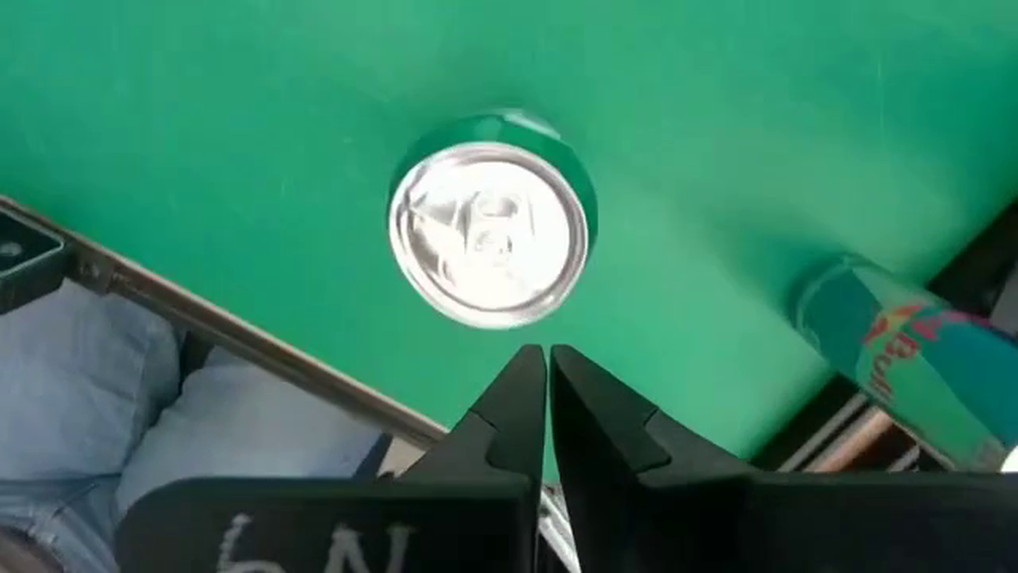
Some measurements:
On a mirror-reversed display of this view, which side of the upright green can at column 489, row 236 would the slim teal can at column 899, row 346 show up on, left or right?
Left
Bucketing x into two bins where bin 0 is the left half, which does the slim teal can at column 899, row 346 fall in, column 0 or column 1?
Column 1
